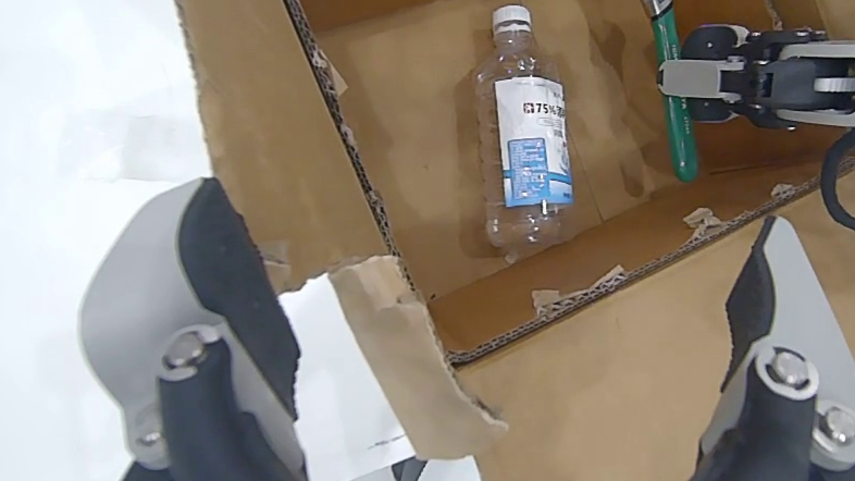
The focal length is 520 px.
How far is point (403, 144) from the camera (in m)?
0.404
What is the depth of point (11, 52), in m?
0.337
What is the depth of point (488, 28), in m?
0.430
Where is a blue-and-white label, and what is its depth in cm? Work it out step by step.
Position in the image: (534, 149)
Edges: (528, 77), (539, 203)
Apparent size = √((539 − 528)² + (203 − 77)²) = 126 px
True size ≈ 9.0 cm
Distance from the camera = focal length × true size / apparent size = 520 × 9.0 / 126 = 37.1 cm
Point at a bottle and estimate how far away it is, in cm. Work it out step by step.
Position in the image: (520, 97)
Edges: (514, 6), (532, 250)
Apparent size = √((532 − 514)² + (250 − 6)²) = 245 px
True size ≈ 18.8 cm
Distance from the camera = focal length × true size / apparent size = 520 × 18.8 / 245 = 39.9 cm
